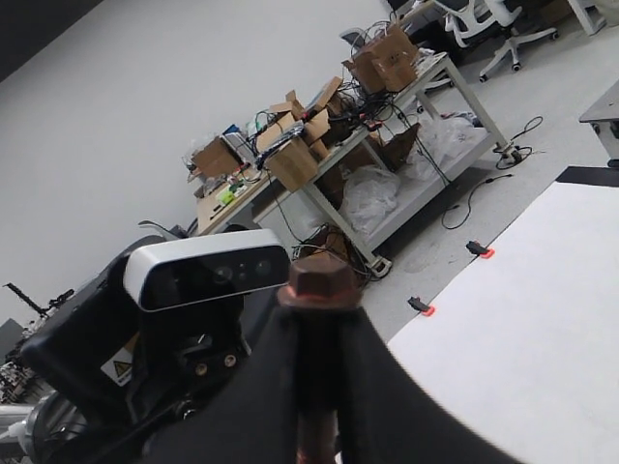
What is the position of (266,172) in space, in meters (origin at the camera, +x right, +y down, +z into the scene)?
(-0.311, -0.250, 3.027)

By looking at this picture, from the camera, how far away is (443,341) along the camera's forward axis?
2.132ft

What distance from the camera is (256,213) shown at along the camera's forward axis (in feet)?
10.391

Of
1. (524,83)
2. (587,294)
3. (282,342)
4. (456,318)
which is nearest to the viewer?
(282,342)

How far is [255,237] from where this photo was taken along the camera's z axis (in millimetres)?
207

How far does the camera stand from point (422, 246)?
8.562ft

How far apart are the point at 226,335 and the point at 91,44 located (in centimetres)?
472.7

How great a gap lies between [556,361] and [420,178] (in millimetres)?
2405

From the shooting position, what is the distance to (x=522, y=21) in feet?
14.822

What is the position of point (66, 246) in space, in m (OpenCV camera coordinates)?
(-2.249, 0.312, 4.313)

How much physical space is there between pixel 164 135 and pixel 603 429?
446.8cm

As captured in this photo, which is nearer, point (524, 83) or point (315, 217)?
point (315, 217)

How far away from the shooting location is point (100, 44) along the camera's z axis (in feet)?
13.950

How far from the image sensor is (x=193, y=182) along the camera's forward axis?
458.9cm

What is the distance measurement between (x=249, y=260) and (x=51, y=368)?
0.332ft

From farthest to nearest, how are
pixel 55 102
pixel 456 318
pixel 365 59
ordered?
pixel 55 102 → pixel 365 59 → pixel 456 318

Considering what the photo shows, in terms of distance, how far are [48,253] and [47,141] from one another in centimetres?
99.9

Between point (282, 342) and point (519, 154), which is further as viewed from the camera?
point (519, 154)

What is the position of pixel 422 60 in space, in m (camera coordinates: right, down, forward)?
(0.621, -0.877, 2.756)

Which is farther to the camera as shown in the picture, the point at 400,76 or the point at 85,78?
the point at 85,78

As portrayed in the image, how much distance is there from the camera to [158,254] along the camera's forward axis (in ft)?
0.606

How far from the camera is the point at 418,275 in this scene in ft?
7.844

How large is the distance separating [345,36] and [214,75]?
54.43 inches
